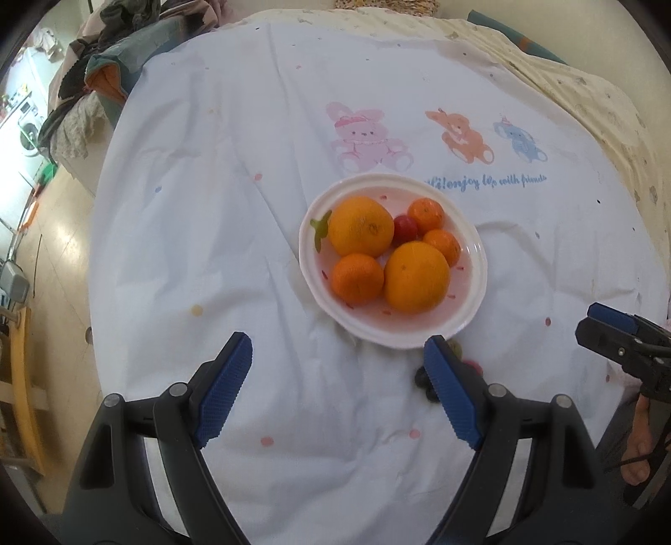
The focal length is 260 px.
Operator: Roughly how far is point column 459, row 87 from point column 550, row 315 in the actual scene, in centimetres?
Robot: about 51.4 cm
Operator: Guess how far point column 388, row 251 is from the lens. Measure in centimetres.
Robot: about 25.3 cm
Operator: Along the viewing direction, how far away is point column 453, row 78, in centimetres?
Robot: about 45.3 cm
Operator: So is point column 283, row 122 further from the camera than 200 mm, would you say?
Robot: yep
